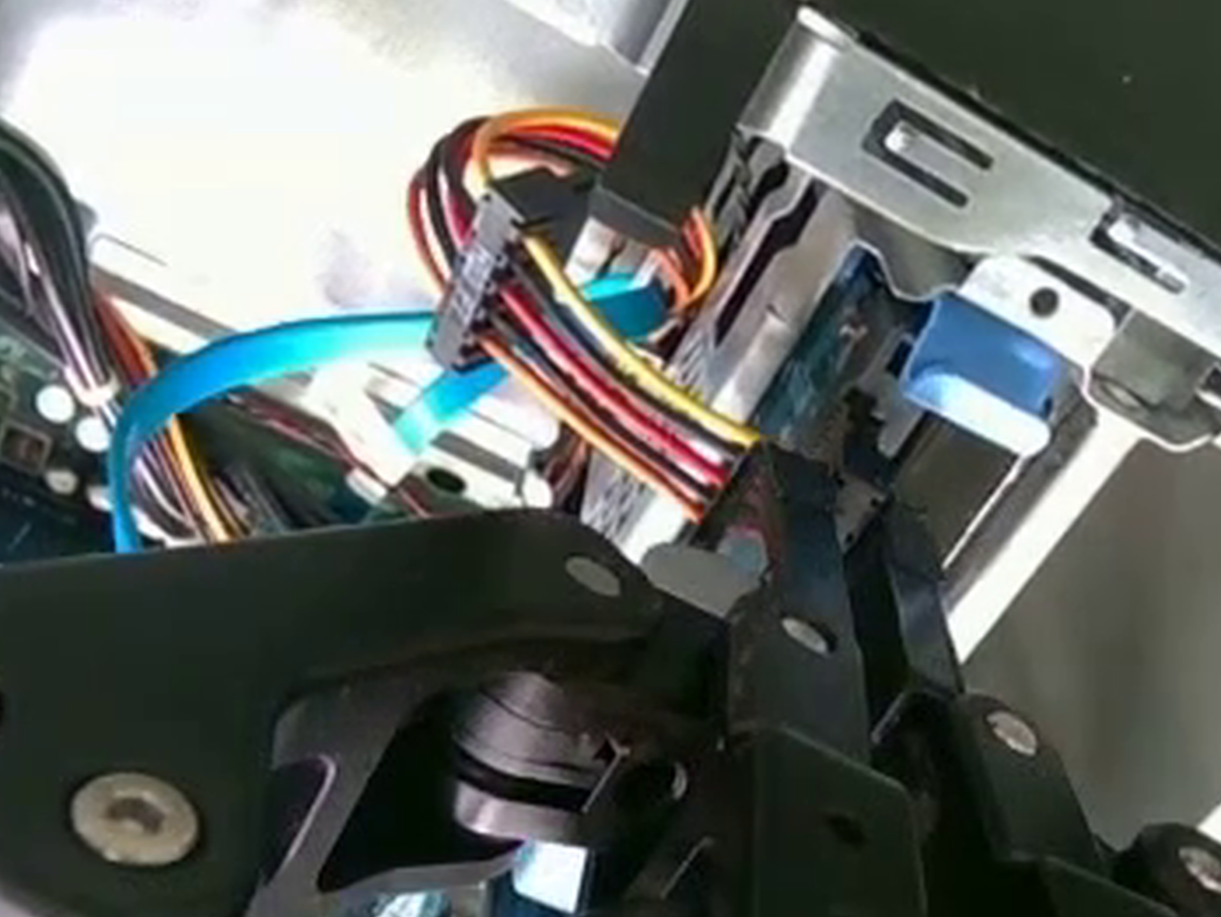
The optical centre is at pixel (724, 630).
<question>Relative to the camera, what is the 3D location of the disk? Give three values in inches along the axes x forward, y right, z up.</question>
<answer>(5.9, 1.1, 1.1)</answer>
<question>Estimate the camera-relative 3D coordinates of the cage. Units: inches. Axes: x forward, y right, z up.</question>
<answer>(5.3, 1.8, 1.3)</answer>
